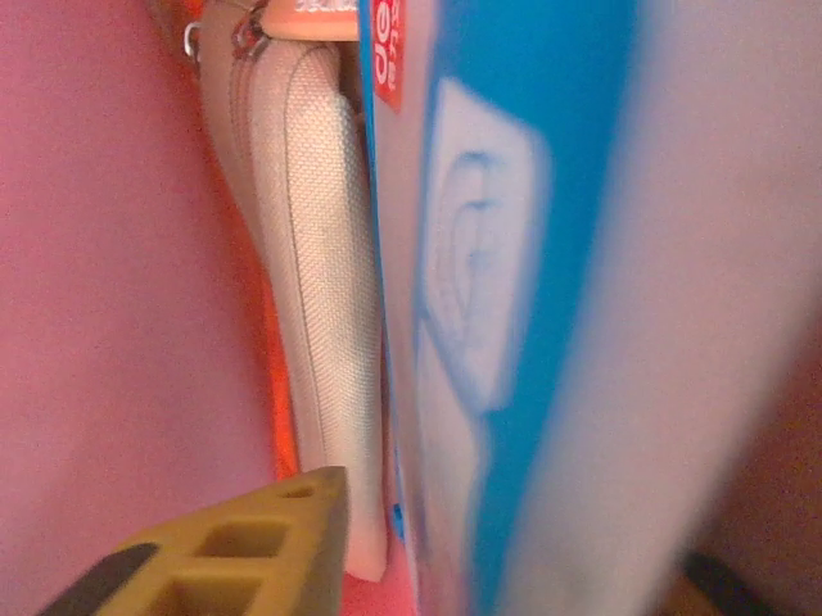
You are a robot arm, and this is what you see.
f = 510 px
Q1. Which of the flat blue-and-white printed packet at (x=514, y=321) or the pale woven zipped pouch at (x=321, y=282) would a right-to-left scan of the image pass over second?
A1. The pale woven zipped pouch.

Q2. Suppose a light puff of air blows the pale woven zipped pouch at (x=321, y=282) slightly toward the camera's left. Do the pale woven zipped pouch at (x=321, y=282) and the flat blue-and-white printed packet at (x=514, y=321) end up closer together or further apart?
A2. Further apart.

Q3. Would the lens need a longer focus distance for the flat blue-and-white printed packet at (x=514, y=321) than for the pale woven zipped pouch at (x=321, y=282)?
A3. No.

